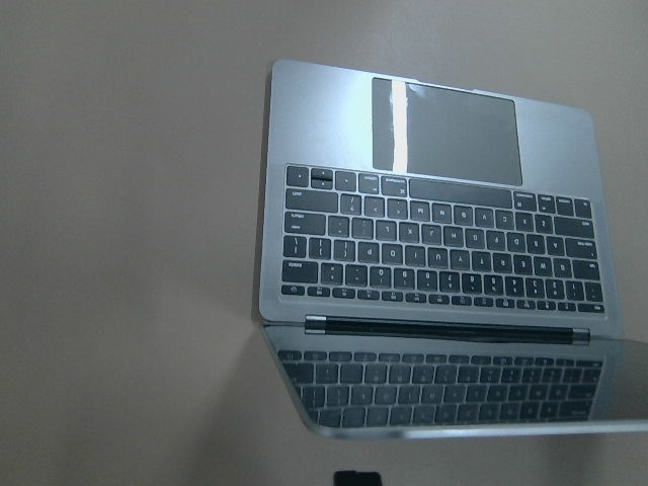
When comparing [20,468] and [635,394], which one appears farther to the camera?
[20,468]

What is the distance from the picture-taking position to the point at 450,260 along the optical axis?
375mm

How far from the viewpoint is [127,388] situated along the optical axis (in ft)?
1.012

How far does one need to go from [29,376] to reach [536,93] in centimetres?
47.7

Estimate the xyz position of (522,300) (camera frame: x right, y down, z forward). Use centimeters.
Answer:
(16.1, 4.4, 38.1)

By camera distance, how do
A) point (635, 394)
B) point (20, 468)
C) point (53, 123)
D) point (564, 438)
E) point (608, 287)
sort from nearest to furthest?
point (635, 394) → point (20, 468) → point (53, 123) → point (564, 438) → point (608, 287)

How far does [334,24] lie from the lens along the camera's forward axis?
41.8cm

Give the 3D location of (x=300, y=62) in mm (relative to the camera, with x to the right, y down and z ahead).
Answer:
(-20, -153, 392)

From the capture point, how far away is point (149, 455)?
302 millimetres

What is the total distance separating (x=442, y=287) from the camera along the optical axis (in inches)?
14.45

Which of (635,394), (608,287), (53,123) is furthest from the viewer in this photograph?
(608,287)

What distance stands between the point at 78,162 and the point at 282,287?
17.2 centimetres

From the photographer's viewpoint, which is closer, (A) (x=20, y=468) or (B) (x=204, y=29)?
(A) (x=20, y=468)

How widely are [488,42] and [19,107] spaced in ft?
1.335

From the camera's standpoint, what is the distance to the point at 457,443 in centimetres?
34.8

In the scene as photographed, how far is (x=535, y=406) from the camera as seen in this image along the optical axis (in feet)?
0.655

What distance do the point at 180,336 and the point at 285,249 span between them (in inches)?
3.72

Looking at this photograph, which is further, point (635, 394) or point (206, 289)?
point (206, 289)

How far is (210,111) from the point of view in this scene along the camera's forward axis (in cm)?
37.0

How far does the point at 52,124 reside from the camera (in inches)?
13.40

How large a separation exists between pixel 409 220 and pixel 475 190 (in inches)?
2.65

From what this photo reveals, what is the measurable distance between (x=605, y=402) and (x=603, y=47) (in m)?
0.423

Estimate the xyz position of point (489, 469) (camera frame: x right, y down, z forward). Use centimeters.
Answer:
(12.3, 16.6, 34.9)
